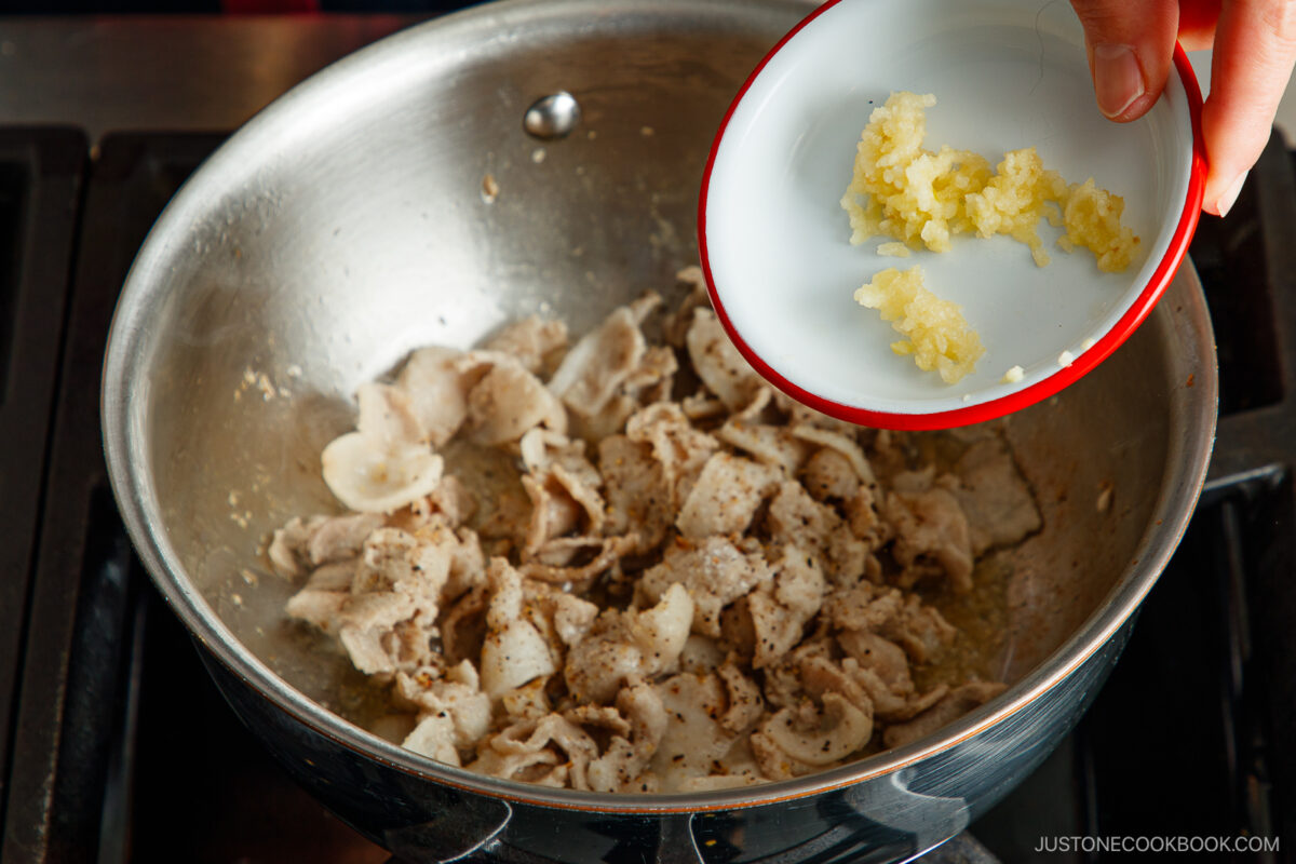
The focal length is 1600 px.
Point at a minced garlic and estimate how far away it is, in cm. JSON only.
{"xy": [971, 193], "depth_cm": 27.8}
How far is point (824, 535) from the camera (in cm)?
33.6
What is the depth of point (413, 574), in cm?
32.3
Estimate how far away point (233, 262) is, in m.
0.33
